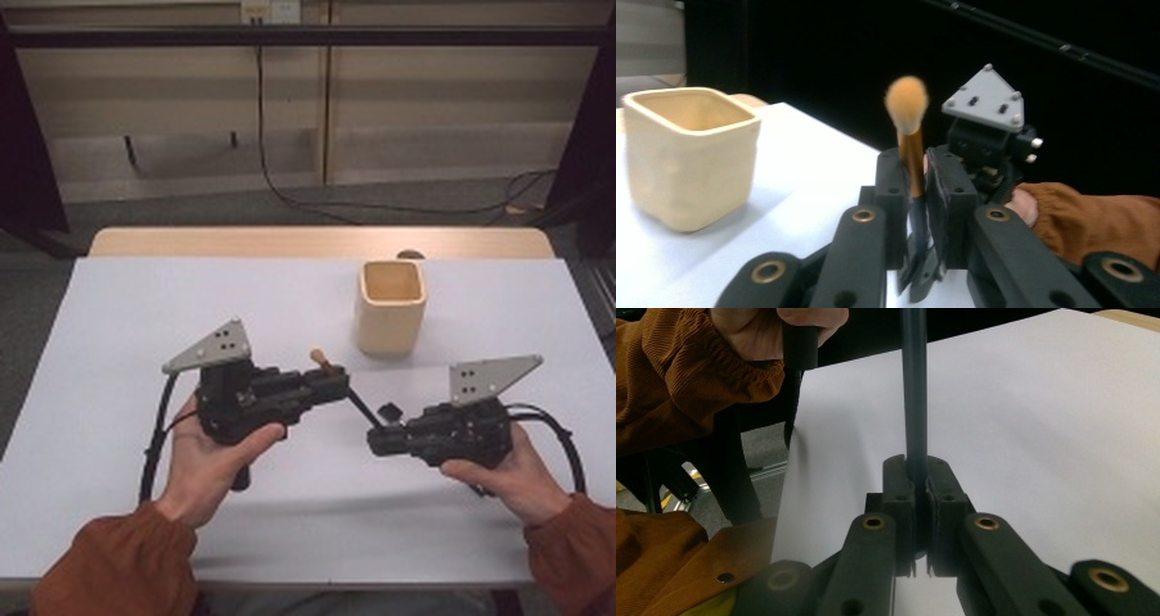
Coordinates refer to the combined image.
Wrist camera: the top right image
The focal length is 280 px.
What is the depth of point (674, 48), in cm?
144.2
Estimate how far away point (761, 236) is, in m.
0.286
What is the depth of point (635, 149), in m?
0.224
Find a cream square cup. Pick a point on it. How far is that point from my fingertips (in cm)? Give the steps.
Where the fingertips would meet: at (912, 172), depth: about 11.4 cm
Cream square cup: at (685, 157), depth: about 21.8 cm
Ahead = object depth - fingertip depth = 21.8 - 11.4 = 10.4 cm
Right of the fingertips: about -16.9 cm
Down from the fingertips: about -0.5 cm
Straight-line distance = sqrt(ahead^2 + right^2 + down^2) = sqrt(10.4^2 + (-16.9)^2 + (-0.5)^2) = 19.8 cm
